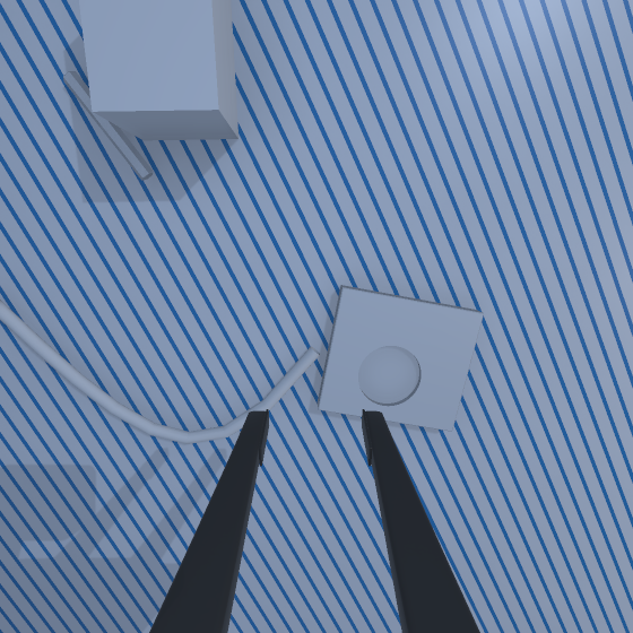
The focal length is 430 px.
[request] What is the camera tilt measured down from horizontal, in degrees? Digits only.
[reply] 78
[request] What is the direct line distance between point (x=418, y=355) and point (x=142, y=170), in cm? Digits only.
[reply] 17
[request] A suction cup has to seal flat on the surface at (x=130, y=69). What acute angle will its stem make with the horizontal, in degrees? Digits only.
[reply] 90
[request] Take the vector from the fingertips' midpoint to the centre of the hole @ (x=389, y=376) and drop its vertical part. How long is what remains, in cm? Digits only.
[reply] 5
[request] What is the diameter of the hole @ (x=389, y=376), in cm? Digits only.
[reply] 3
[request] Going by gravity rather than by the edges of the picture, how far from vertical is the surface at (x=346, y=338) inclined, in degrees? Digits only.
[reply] 90
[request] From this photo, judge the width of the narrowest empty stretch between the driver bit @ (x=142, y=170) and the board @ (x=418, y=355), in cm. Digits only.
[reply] 11
